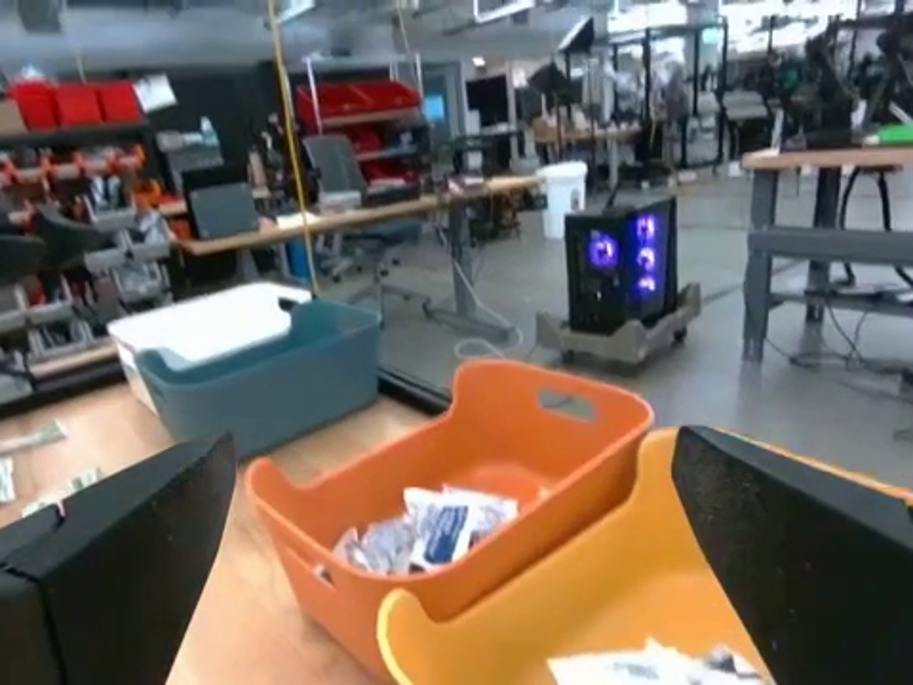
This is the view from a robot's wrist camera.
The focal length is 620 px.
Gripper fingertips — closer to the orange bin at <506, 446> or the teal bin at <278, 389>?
the orange bin

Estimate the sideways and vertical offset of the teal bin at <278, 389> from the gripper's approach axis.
0.104 m to the left, 0.152 m down

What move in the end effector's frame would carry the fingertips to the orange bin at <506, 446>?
0.068 m to the right, 0.159 m down, 0.280 m forward

